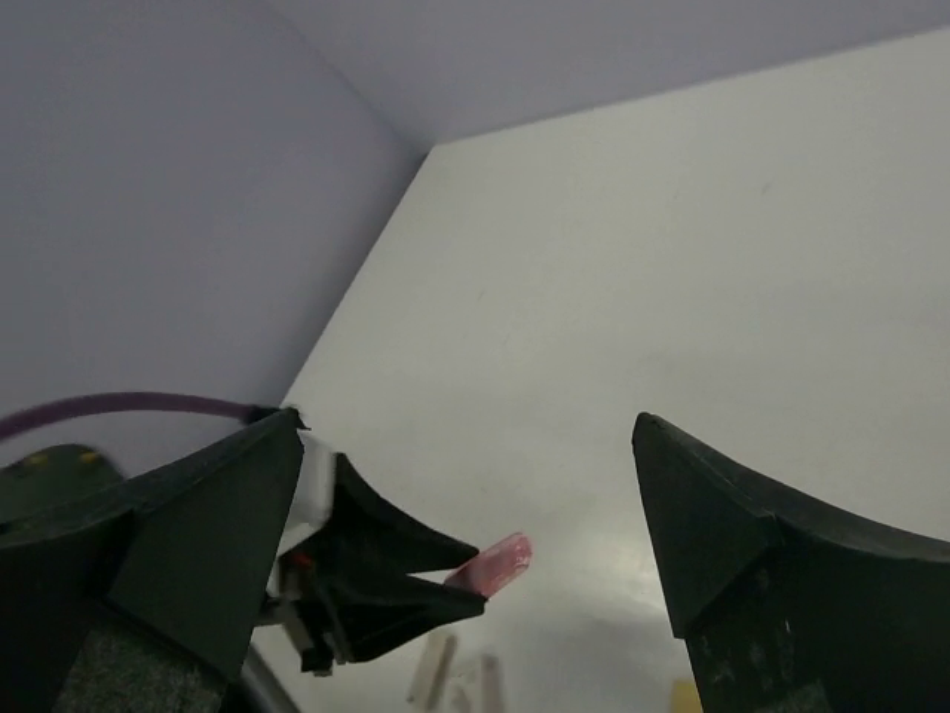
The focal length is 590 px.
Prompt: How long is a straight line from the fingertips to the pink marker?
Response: It's 212 millimeters.

